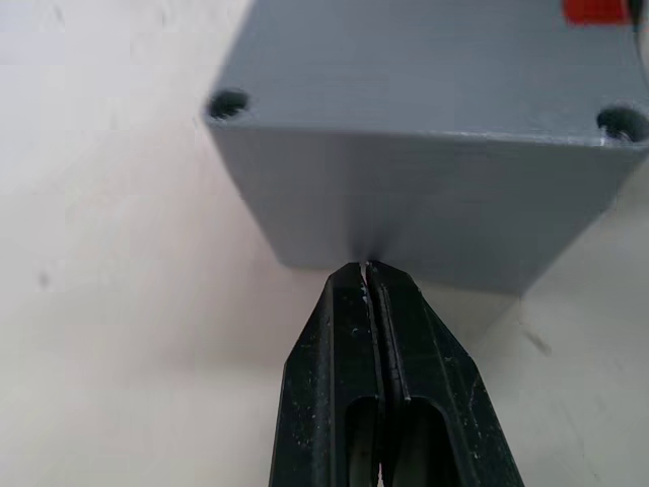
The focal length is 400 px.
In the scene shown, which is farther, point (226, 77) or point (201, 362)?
point (201, 362)

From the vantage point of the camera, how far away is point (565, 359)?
90 mm

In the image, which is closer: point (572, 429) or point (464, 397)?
point (464, 397)

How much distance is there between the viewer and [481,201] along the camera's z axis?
0.070 metres

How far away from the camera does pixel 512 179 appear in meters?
0.064

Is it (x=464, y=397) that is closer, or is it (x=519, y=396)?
(x=464, y=397)

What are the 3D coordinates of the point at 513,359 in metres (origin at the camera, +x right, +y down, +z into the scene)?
(0.043, 0.027, 0.091)

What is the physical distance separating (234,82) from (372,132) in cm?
2.6

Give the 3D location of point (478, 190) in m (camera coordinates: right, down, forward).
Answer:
(0.026, -0.009, 0.068)

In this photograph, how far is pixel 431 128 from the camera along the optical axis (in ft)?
0.204

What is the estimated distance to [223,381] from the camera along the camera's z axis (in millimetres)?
94

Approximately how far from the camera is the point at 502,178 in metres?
0.065

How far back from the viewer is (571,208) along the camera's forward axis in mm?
67

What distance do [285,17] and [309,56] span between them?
0.047ft

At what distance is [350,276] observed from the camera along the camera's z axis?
8.9 centimetres

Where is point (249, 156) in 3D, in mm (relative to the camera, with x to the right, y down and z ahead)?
(-13, -15, 70)

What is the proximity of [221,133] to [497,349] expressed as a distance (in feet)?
0.251

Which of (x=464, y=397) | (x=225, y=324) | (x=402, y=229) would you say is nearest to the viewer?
(x=464, y=397)

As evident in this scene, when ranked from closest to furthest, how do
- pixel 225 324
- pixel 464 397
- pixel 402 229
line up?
1. pixel 464 397
2. pixel 402 229
3. pixel 225 324

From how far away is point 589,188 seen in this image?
0.064 m
